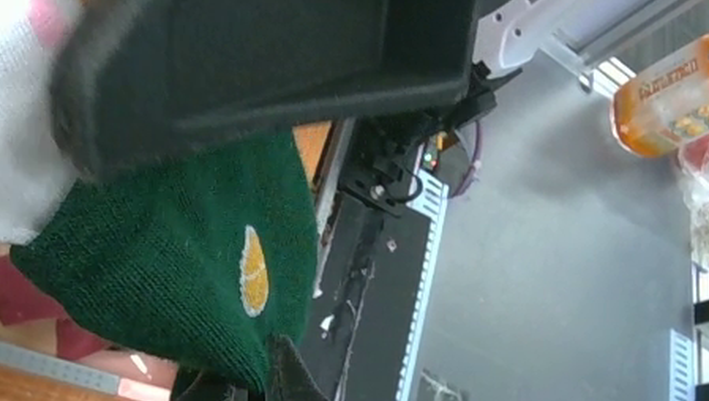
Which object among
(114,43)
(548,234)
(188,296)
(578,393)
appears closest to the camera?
(114,43)

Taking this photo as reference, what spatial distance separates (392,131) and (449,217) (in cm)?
10.4

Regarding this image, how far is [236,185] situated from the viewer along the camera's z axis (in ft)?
0.436

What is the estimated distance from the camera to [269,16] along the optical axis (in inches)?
3.57

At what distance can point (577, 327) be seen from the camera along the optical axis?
29.14 inches

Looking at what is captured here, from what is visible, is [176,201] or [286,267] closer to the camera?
[176,201]

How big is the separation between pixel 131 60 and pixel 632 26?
3.026ft

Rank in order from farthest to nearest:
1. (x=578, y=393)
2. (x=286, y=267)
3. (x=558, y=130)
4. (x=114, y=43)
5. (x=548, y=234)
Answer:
(x=558, y=130) > (x=548, y=234) > (x=578, y=393) > (x=286, y=267) > (x=114, y=43)

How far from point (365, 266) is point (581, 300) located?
284mm

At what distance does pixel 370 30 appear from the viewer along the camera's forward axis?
0.118 m

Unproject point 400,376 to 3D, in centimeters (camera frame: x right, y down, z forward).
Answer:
(3.8, 15.0, 58.1)

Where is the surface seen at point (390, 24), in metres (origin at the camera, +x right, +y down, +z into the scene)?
(0.006, -0.030, 0.122)

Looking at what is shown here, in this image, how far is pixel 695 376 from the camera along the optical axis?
2.700 ft

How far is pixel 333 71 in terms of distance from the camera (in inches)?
4.32

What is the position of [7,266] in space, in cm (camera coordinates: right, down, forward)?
(-19.9, 3.7, 36.7)

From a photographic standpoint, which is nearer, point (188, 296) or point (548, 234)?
point (188, 296)

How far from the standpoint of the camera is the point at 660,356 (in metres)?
0.805

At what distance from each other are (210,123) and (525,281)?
67.1cm

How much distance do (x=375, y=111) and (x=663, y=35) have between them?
982 millimetres

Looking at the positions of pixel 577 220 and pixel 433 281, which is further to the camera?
pixel 577 220

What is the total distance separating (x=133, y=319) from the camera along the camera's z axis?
108 millimetres

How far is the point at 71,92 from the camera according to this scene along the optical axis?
0.226 feet
